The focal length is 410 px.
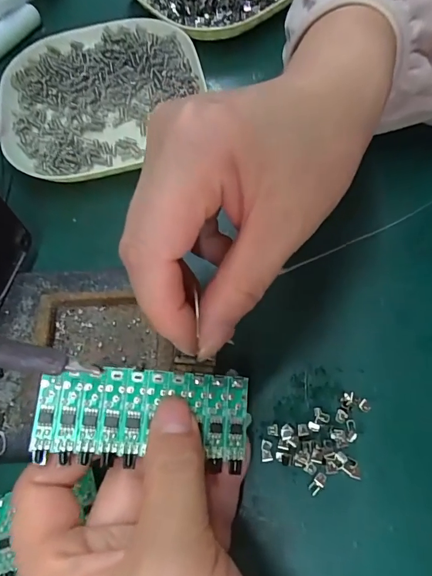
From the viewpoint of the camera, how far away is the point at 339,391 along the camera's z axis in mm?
209

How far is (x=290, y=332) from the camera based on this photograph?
221mm

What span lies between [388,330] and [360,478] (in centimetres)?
7.8

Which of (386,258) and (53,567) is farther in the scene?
(386,258)

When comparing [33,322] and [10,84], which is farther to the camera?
[10,84]

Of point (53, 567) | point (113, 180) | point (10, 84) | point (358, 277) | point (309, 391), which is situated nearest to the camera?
point (53, 567)

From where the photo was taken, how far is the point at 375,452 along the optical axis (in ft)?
0.641

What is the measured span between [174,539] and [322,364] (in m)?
0.125

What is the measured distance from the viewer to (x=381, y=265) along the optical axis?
0.769 feet

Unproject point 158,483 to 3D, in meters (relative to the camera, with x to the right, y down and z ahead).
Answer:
(-0.018, 0.062, 0.130)

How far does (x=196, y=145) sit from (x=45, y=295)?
0.480 feet

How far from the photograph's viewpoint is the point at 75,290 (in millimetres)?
232

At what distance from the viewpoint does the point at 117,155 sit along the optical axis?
11.16 inches

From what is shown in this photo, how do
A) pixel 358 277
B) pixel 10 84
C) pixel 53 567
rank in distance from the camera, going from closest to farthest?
pixel 53 567 < pixel 358 277 < pixel 10 84

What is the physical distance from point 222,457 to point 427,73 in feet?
0.687

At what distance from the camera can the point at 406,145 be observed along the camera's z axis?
10.14 inches

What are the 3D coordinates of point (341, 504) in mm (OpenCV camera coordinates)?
(58, 99, 187)

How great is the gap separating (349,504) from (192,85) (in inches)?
10.79

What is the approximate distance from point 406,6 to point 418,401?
187 millimetres

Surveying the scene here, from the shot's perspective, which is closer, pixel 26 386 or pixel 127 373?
pixel 127 373

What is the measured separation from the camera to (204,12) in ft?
1.106

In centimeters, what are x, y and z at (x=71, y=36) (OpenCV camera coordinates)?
(-11.1, -19.3, 31.9)

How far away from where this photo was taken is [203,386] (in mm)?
165
